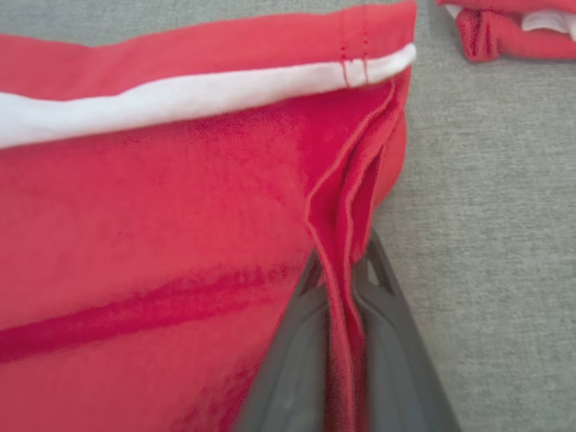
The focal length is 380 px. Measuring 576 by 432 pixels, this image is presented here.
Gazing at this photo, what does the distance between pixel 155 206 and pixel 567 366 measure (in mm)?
132

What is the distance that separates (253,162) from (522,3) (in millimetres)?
108

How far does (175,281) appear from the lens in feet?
0.384

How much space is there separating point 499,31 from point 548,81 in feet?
0.087

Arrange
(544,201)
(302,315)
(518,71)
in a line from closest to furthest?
(302,315) → (544,201) → (518,71)

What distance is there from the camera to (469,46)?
0.429 feet

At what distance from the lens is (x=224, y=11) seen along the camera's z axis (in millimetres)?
171

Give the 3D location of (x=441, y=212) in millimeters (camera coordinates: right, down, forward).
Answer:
(48, -1, 112)

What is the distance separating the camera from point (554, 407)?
3.32 inches

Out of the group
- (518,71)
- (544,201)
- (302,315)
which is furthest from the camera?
(518,71)

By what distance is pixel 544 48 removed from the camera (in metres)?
0.124

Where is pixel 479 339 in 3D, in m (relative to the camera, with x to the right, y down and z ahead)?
(0.052, 0.034, 0.095)

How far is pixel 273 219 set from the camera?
117 millimetres

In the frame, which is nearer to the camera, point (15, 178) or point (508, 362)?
point (508, 362)

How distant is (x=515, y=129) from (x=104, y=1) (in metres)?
0.189

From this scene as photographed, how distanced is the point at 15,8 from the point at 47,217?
0.130m

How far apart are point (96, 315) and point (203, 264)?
0.112ft

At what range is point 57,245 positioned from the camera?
0.421ft

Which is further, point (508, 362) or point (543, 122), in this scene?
point (543, 122)

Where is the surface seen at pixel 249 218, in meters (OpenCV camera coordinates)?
(-0.011, 0.001, 0.120)

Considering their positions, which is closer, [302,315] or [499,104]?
[302,315]

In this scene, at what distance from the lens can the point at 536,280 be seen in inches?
3.85

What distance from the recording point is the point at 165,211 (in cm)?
12.9
